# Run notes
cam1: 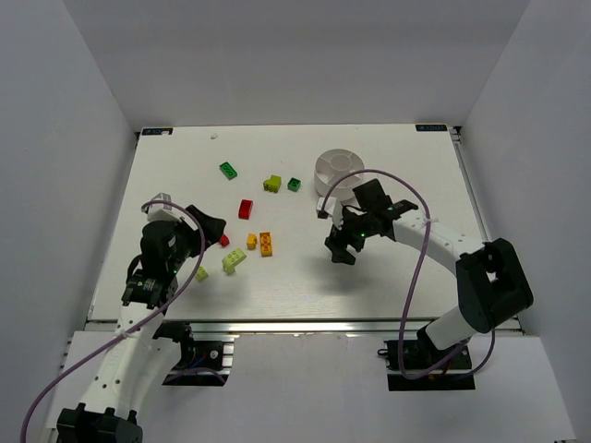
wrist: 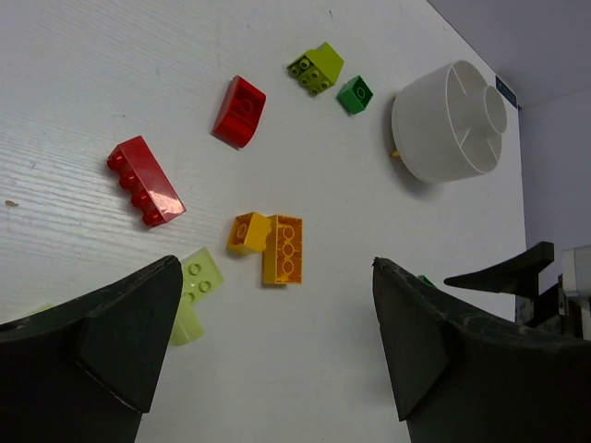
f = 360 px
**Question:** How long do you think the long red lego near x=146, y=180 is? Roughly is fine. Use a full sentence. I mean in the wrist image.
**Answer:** Lengthwise, the long red lego near x=146, y=180 comes in at around 6 centimetres.

